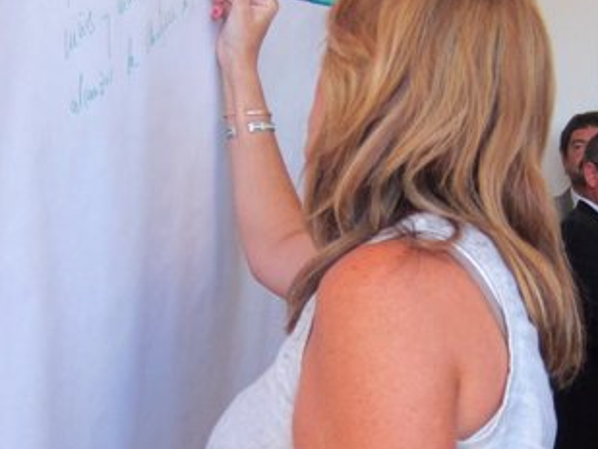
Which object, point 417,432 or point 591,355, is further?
point 591,355

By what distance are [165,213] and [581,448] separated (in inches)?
61.8

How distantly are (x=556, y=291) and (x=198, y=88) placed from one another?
550mm

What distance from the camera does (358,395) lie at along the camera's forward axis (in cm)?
73

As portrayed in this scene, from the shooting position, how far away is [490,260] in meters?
0.85

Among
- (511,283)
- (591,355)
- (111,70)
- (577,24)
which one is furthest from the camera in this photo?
(577,24)

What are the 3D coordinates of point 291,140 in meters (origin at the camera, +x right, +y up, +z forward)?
(-0.01, 0.13, 1.66)

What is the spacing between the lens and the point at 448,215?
874 mm

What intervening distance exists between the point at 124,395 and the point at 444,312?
464mm

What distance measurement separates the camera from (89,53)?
102 centimetres

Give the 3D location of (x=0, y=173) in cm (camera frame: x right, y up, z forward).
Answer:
(-24, 4, 88)

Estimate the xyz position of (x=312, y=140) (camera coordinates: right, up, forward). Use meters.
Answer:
(0.01, 0.08, 0.97)

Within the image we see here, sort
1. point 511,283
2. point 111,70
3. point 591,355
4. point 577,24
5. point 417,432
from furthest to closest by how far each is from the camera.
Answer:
point 577,24, point 591,355, point 111,70, point 511,283, point 417,432

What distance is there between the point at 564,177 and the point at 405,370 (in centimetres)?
388

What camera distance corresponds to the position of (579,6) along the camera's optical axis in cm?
452

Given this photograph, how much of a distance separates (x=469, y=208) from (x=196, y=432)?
571mm

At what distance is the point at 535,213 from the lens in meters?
0.94

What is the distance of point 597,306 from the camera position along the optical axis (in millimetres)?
2416

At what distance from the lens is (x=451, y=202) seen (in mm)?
891

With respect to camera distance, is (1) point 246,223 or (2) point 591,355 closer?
(1) point 246,223

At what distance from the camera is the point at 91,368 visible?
1.04 metres

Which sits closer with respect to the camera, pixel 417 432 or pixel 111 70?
pixel 417 432

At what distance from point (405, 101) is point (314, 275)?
17 cm
